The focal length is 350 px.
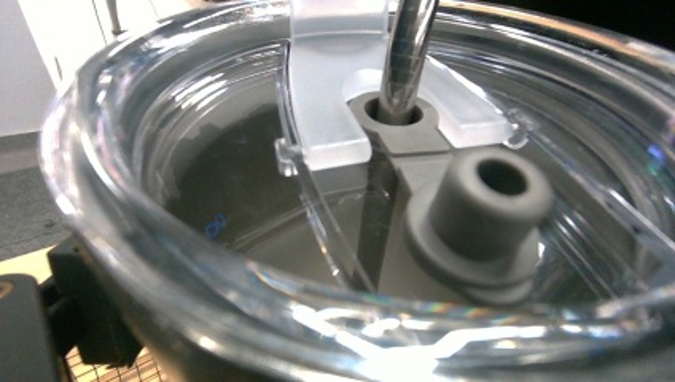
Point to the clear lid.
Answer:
[230,183]

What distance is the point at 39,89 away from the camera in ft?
4.37

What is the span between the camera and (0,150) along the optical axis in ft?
4.54

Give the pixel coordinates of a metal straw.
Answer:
(406, 48)
